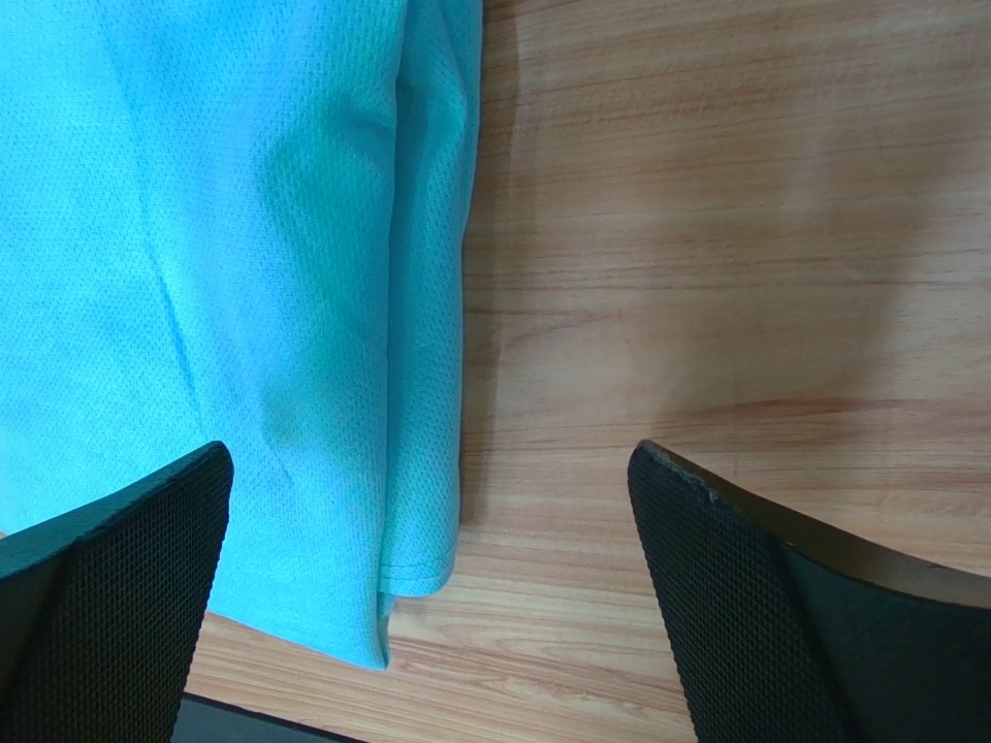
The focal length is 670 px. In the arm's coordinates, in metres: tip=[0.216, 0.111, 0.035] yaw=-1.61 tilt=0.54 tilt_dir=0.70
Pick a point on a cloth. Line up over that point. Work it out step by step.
Cloth: pixel (126, 192)
Going straight down, the gripper lands at: (435, 442)
Error right in the picture ≈ -0.070 m
Error up in the picture ≈ 0.052 m
Picture right, in the arm's axes = (cos(yaw), sin(yaw)) = (cos(-1.61), sin(-1.61)) = (-0.039, -0.999)
Picture up, in the arm's axes = (-sin(yaw), cos(yaw)) = (0.999, -0.039)
Move = error right × picture right + error up × picture up = -0.070 × (-0.039, -0.999) + 0.052 × (0.999, -0.039) = (0.055, 0.068) m
Target = tip + move = (0.216, 0.111) + (0.055, 0.068) = (0.271, 0.179) m
Length of the move = √(0.055² + 0.068²) = 0.087 m
Lined up before moving (within 0.02 m)? 0.087 ≥ 0.02, so no
